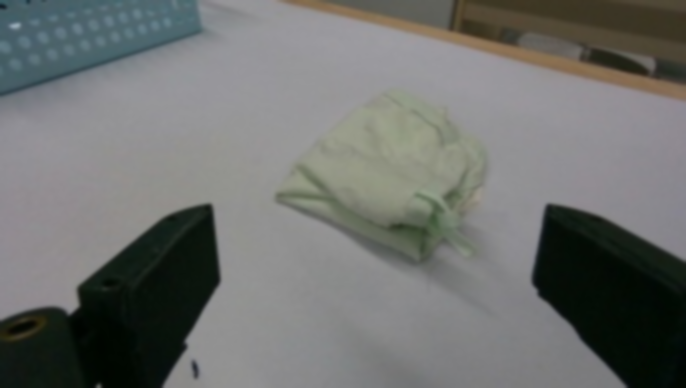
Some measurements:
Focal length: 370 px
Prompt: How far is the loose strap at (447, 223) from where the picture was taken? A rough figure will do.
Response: approx. 17 centimetres

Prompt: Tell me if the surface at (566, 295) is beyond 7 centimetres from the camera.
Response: yes

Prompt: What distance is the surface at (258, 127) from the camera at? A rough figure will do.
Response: approx. 28 centimetres

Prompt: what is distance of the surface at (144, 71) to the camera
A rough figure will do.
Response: approx. 36 centimetres

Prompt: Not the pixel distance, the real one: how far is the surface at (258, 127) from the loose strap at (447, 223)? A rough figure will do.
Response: approx. 17 centimetres

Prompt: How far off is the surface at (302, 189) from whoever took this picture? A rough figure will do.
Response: approx. 21 centimetres

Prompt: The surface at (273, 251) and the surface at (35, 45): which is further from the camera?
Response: the surface at (35, 45)

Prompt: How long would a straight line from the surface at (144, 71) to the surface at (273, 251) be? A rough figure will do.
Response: approx. 28 centimetres

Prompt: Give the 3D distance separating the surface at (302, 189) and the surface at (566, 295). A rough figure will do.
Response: approx. 15 centimetres

